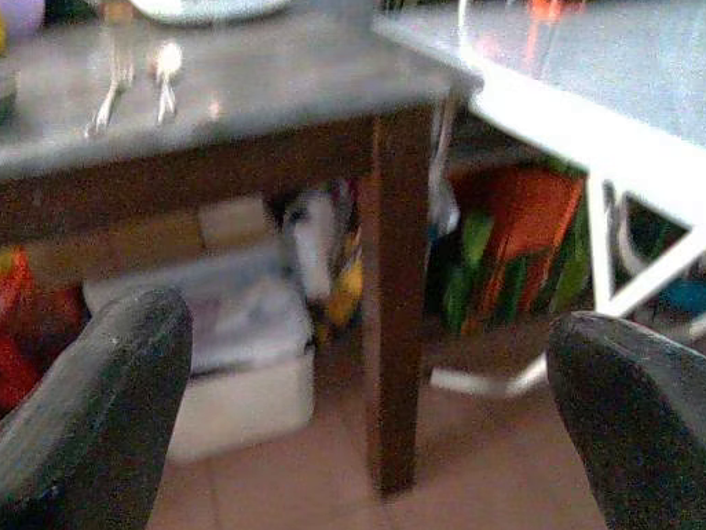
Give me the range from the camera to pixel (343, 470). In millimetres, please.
The camera is 998 millimetres from pixel (343, 470).
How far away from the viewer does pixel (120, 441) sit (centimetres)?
Pixel (120, 441) sits about 6.8 centimetres away.
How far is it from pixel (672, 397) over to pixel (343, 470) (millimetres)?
995 millimetres
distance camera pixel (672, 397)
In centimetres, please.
7.1 centimetres or so.
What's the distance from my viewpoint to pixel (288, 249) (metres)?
Estimated at 1.070 metres.
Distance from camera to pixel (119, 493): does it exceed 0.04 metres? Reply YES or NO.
YES
